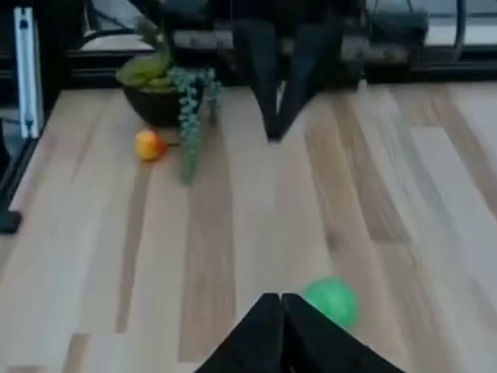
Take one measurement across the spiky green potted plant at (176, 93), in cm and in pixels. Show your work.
Physical size ≈ 10.1 cm
Opposite edges: (141, 118), (211, 69)
Size in pixels = sqrt((211 - 141)^2 + (118 - 69)^2) = 85 px
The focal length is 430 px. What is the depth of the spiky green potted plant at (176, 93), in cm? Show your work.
Depth = focal length * physical size / size in pixels = 430 * 10.1 / 85 = 51.1 cm
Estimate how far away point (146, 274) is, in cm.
38.5
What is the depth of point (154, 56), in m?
0.490
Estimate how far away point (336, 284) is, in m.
0.359
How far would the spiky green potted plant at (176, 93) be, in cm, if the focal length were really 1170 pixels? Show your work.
Depth = focal length * physical size / size in pixels = 1170 * 10.1 / 85 = 139.0 cm
